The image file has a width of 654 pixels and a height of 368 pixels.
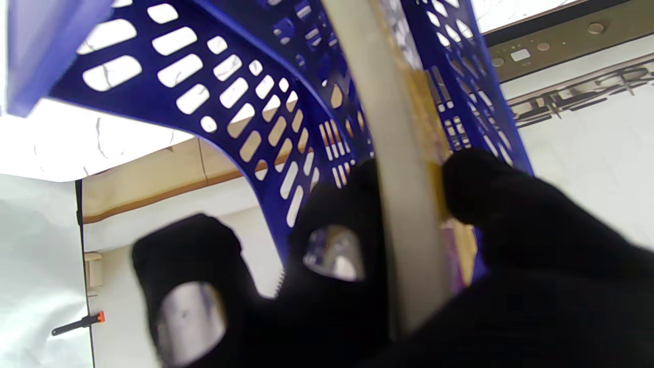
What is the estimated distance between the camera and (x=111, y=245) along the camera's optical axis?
61.3cm

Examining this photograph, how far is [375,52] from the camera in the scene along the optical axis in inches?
2.83

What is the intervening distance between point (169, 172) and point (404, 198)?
0.585 metres

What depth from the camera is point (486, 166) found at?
7.7 cm

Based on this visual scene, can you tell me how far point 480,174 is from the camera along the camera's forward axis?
7.6 cm

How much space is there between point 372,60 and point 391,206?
0.038 m

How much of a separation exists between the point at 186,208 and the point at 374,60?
22.65 inches

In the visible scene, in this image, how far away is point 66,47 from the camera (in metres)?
0.078

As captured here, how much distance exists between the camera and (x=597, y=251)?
0.053 meters

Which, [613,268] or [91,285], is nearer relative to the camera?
[613,268]

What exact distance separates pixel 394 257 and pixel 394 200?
0.048 ft

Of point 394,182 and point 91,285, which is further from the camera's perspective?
point 91,285

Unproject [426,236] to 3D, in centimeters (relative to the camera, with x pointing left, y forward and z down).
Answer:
(-2.6, 7.0, 1.3)

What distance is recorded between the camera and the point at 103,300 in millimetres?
612

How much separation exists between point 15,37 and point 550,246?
164 mm

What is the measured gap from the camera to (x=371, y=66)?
73mm

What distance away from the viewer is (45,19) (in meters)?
0.076

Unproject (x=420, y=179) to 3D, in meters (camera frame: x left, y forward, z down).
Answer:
(-0.025, 0.071, -0.001)

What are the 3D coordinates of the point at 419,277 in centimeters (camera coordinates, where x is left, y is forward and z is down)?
(-2.5, 6.9, 2.3)

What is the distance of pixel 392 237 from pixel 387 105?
0.112 ft
